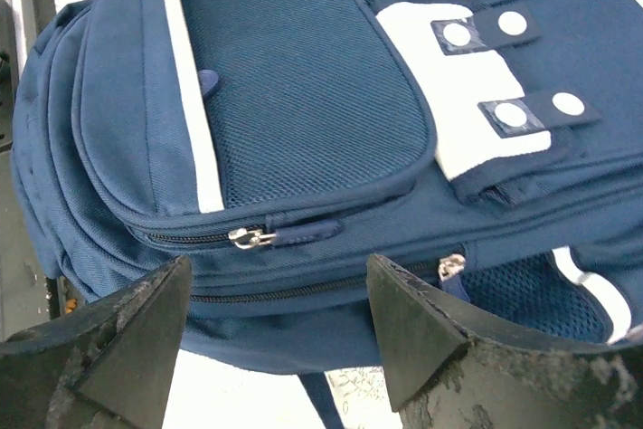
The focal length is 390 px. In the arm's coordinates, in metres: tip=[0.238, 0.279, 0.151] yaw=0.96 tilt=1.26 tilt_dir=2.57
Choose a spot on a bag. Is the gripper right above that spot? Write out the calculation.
Bag: pixel (426, 134)
Spot straight below the gripper: (282, 273)
Error right in the picture ~ 0.065 m
Error up in the picture ~ 0.059 m
Picture right, in the arm's axes = (cos(yaw), sin(yaw)) = (cos(0.96), sin(0.96)) = (0.574, 0.819)
Picture up, in the arm's axes = (-sin(yaw), cos(yaw)) = (-0.819, 0.574)
Move = error right * picture right + error up * picture up = 0.065 * (0.574, 0.819) + 0.059 * (-0.819, 0.574) = (-0.011, 0.087) m
Goal = tip + move = (0.238, 0.279) + (-0.011, 0.087) = (0.227, 0.366) m
Length of the move = sqrt((-0.011)**2 + 0.087**2) = 0.088 m
Lined up (within 0.02 m)? 0.088 >= 0.02, so no
